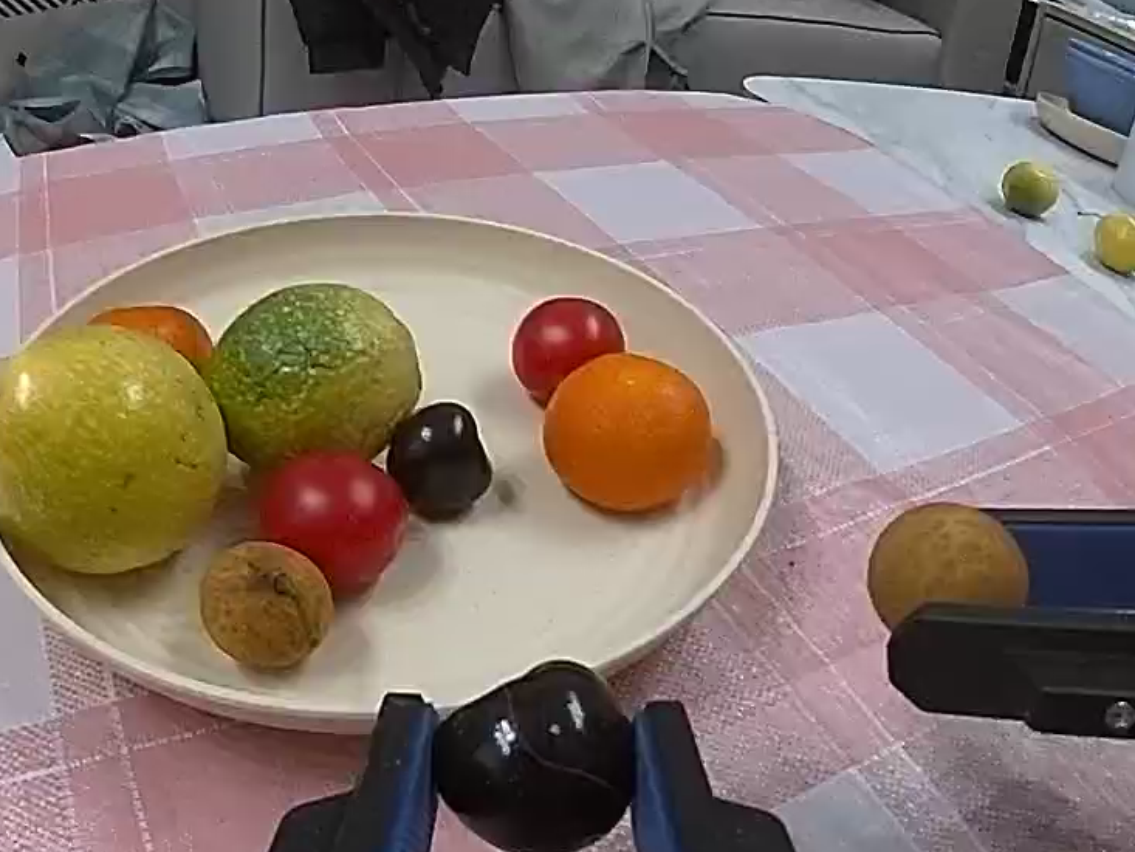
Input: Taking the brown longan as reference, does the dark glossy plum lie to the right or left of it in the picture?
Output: right
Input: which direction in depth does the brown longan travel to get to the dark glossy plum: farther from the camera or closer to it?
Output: closer
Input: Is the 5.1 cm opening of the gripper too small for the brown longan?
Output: no
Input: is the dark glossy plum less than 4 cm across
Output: yes
